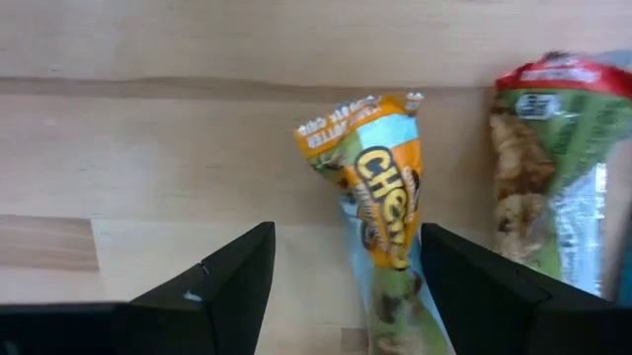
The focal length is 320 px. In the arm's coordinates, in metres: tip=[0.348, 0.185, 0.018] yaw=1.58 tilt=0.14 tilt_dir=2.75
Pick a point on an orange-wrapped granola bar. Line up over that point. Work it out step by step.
Orange-wrapped granola bar: pixel (380, 232)
Spot straight below the gripper: (348, 236)
Error right in the picture ≈ 0.006 m
Error up in the picture ≈ 0.009 m
Picture right, in the arm's axes = (cos(yaw), sin(yaw)) = (cos(1.58), sin(1.58)) = (-0.009, 1.000)
Picture up, in the arm's axes = (-sin(yaw), cos(yaw)) = (-1.000, -0.009)
Move = error right × picture right + error up × picture up = 0.006 × (-0.009, 1.000) + 0.009 × (-1.000, -0.009) = (-0.009, 0.006) m
New position = tip + move = (0.348, 0.185) + (-0.009, 0.006) = (0.339, 0.191) m
Length of the move = √((-0.009)² + 0.006²) = 0.011 m
Already lined up (within 0.02 m)? 0.011 < 0.02, so yes
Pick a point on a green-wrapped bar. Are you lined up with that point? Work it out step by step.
Green-wrapped bar: pixel (548, 168)
Spot straight below the gripper: (348, 236)
Error right in the picture ≈ 0.059 m
Error up in the picture ≈ 0.024 m
Picture right, in the arm's axes = (cos(yaw), sin(yaw)) = (cos(1.58), sin(1.58)) = (-0.009, 1.000)
Picture up, in the arm's axes = (-sin(yaw), cos(yaw)) = (-1.000, -0.009)
Move = error right × picture right + error up × picture up = 0.059 × (-0.009, 1.000) + 0.024 × (-1.000, -0.009) = (-0.025, 0.059) m
New position = tip + move = (0.348, 0.185) + (-0.025, 0.059) = (0.323, 0.244) m
Length of the move = √((-0.025)² + 0.059²) = 0.064 m
Lined up (within 0.02 m)? 0.064 ≥ 0.02, so no
